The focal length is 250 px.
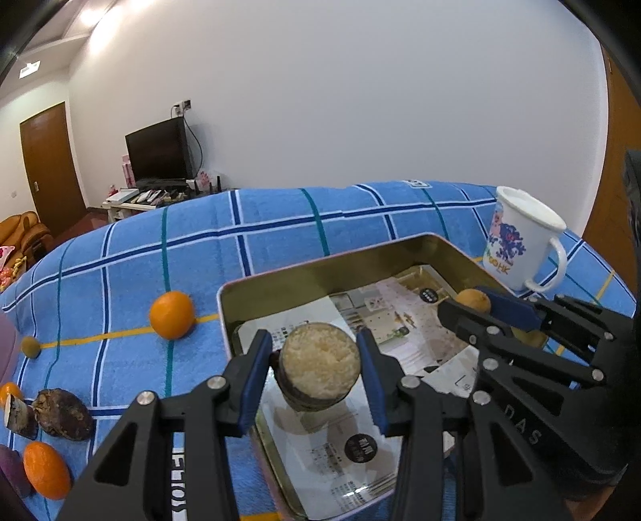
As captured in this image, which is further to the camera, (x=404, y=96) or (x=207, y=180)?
(x=207, y=180)

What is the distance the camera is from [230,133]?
123.1cm

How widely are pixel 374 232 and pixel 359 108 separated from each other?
3.301 feet

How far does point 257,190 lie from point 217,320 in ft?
0.47

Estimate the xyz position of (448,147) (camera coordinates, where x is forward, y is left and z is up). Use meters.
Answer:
(0.874, -0.605, 0.571)

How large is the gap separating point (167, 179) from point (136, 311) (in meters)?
1.70

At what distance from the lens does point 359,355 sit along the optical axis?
10.4 centimetres

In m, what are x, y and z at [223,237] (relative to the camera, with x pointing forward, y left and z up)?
(0.220, 0.085, 0.035)

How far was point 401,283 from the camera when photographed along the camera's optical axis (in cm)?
22.3

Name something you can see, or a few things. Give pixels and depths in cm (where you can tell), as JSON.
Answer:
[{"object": "small greenish fruit", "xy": [30, 346]}, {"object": "dark wrinkled fruit", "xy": [64, 415]}, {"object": "tin tray", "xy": [320, 265], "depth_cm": 18.2}, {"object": "blue checked cloth", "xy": [280, 225], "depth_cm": 23.2}]

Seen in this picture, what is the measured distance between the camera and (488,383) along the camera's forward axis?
0.220 feet

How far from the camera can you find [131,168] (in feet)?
5.10

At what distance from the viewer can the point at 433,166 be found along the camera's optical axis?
95.8 cm

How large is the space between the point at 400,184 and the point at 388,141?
0.89 m

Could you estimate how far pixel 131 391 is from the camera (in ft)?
0.42

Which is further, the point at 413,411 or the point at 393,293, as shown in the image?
the point at 393,293

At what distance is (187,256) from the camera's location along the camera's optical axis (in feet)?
0.69

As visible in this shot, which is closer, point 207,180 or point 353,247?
point 353,247
